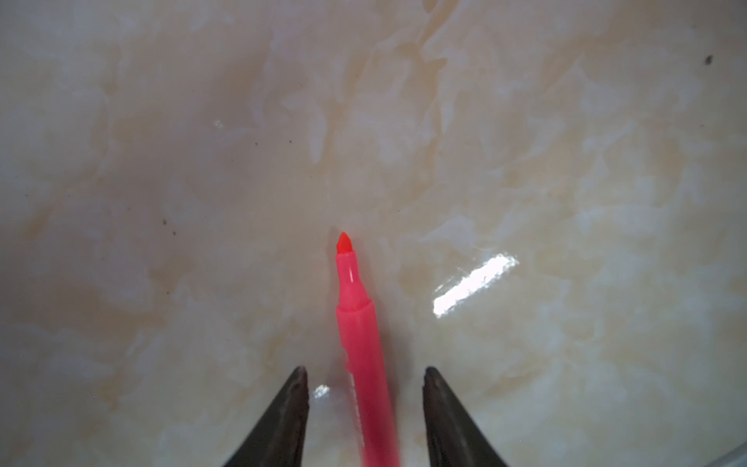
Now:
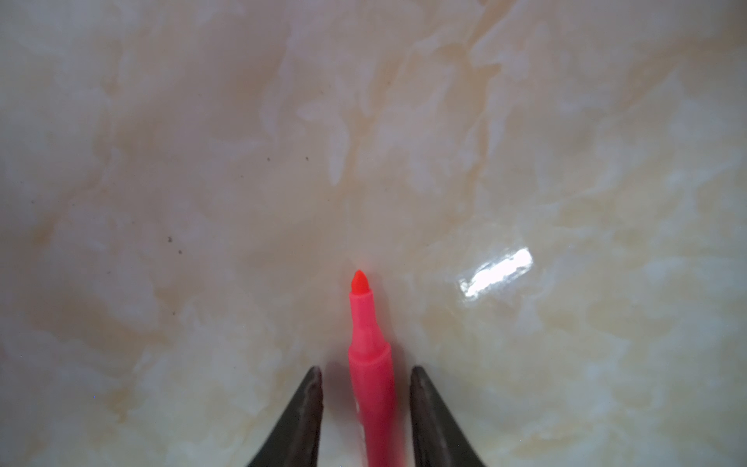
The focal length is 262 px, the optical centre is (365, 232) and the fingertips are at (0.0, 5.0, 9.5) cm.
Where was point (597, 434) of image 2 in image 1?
[554, 368]
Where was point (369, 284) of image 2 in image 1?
[352, 244]
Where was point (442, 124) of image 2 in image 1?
[404, 108]
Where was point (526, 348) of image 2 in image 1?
[488, 295]
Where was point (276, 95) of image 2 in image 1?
[261, 89]
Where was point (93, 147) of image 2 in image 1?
[91, 140]
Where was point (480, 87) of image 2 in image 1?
[431, 77]
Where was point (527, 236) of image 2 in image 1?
[480, 197]
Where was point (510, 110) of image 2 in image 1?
[456, 95]
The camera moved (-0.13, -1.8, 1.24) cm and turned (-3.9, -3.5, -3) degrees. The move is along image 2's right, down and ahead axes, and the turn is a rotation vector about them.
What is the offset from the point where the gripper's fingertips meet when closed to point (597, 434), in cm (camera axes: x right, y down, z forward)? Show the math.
Same point in image 1: (554, 368)
Lens distortion: small
Corrected for the turn = (554, 368) rotated by (3.9, 3.5, 3) degrees = (565, 362)
Parallax in y = 362 - 434 = -72 px
Pixels from centre = 362 - 232 = 130 px
Depth = (focal length × move down - pixels from centre × move ahead) / parallax = (262 × (-1.8) - 130 × 1.24) / (-72) = (-471.6 - 161.2) / (-72) = -632.8 / (-72) = 8.8 cm
Right of the camera ≈ 7.9 cm
Down from the camera ≈ 6.4 cm
From the fingertips = (right, down, depth) - fingertips = (7.9, 6.4, 8.8) - (0.0, 5.0, 9.5) = (7.9, 1.4, -0.7) cm
Between the fingers? no
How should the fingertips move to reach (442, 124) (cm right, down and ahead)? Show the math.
Same point in image 1: (404, 108)
Lens distortion: small, but non-square pixels can throw off triangulation
Depth by eye ≈ 8.3 cm
Right of the camera ≈ 2.5 cm
Down from the camera ≈ -3.2 cm
From the fingertips = (right, down, depth) - fingertips = (2.5, -3.2, 8.3) - (0.0, 5.0, 9.5) = (2.5, -8.2, -1.2) cm
Between the fingers? no
